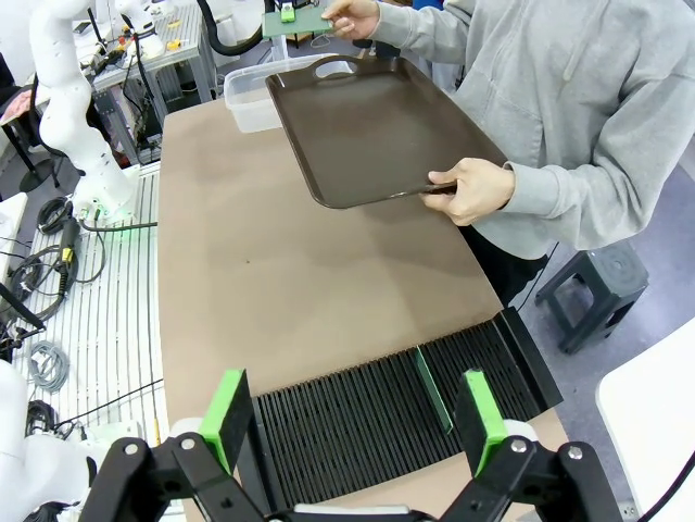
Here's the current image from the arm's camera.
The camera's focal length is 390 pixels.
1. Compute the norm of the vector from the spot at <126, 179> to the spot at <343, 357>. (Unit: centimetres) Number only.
85.0
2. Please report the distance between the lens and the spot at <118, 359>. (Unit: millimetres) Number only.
749
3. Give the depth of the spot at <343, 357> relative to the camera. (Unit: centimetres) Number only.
61.0
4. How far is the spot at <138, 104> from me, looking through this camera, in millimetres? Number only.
2140
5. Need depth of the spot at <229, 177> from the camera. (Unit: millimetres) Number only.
850
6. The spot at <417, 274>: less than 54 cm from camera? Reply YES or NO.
NO.
